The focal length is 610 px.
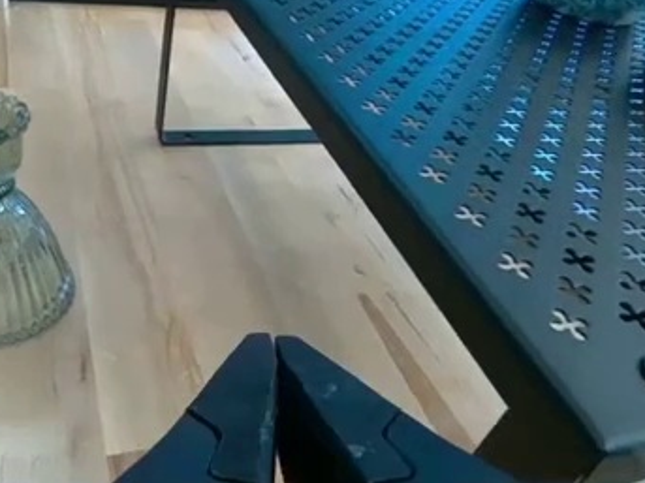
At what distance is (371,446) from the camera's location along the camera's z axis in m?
0.067

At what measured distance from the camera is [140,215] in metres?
0.328

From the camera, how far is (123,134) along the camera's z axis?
38.8 cm

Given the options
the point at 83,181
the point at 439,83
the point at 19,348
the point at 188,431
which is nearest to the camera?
the point at 188,431

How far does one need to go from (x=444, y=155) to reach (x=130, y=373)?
160 mm

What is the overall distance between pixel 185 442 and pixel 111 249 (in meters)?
0.254

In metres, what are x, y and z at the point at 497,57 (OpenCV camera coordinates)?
(0.060, -0.064, 0.227)

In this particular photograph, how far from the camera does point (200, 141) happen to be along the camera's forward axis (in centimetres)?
39.7

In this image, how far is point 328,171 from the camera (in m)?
0.409

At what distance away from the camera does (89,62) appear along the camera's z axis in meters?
0.456

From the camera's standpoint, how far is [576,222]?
14.6 cm

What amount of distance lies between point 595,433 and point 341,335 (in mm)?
200

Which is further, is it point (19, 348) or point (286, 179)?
point (286, 179)

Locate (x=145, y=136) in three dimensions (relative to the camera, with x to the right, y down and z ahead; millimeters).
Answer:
(-116, -69, 392)

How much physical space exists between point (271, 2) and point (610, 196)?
0.133m

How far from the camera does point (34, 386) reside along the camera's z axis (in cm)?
22.9

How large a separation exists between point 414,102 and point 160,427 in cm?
15.1

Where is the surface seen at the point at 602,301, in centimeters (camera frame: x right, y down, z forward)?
(5.2, 1.1, 12.4)

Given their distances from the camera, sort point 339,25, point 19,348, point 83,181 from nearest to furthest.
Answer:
1. point 339,25
2. point 19,348
3. point 83,181

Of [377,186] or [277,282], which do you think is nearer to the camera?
[377,186]

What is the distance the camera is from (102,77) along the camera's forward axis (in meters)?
0.442

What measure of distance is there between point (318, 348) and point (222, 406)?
0.213m

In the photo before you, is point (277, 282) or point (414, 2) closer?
point (414, 2)
